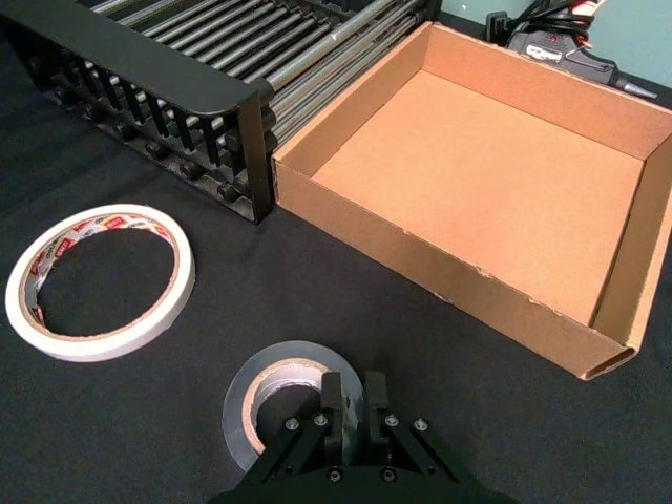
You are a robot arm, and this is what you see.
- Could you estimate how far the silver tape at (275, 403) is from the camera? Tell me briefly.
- Estimated at 19.0cm.
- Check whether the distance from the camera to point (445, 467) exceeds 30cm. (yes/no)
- No.
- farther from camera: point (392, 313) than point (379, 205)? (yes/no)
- No.
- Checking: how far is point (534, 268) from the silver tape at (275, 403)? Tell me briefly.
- Looks like 16.7cm.
